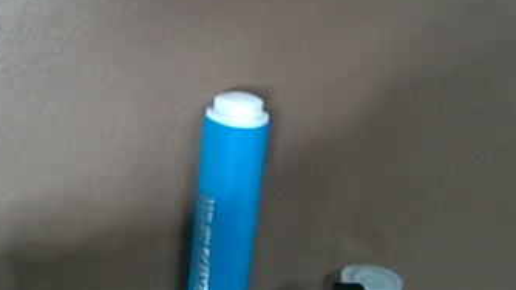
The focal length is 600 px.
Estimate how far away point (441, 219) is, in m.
0.159
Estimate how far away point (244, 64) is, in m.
0.152
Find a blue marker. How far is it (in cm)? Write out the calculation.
Position in the image: (223, 270)
Edges: (188, 267), (251, 274)
Size in pixels = sqrt((251 - 188)**2 + (274 - 267)**2) = 63 px
True size ~ 1.6 cm
Depth = focal length * true size / size in pixels = 600 * 1.6 / 63 = 15.2 cm
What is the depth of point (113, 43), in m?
0.151
